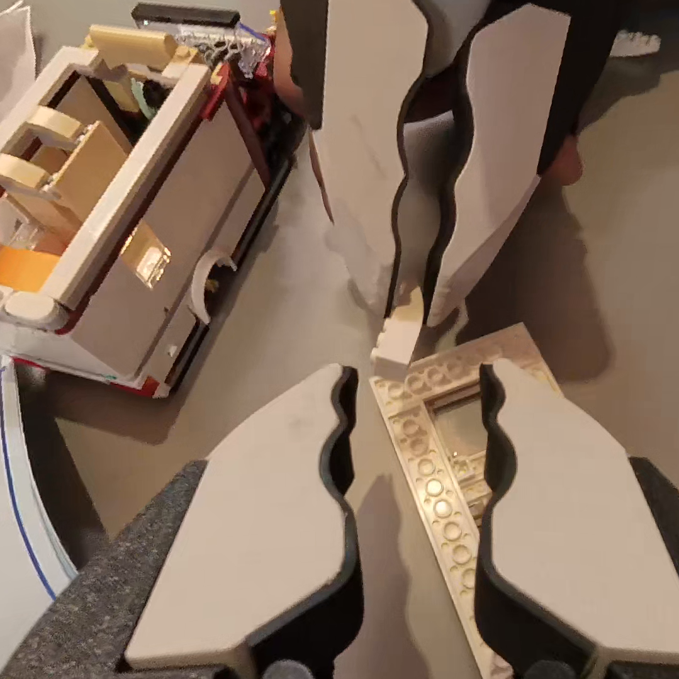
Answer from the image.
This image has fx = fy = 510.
**Is the cream studded frame plate at (432, 489) in excess of 110 mm from the lens? (yes/no)**
yes

**Is the brick at (396, 338) in excess of 66 mm from the lens? (yes/no)**
yes

**Is point (423, 159) in excess of 400 mm from the lens? (yes/no)**
no

**Is point (550, 230) in excess of 370 mm from the lens? (yes/no)**
no

**Is point (647, 131) in excess of 180 mm from the lens? (yes/no)**
yes

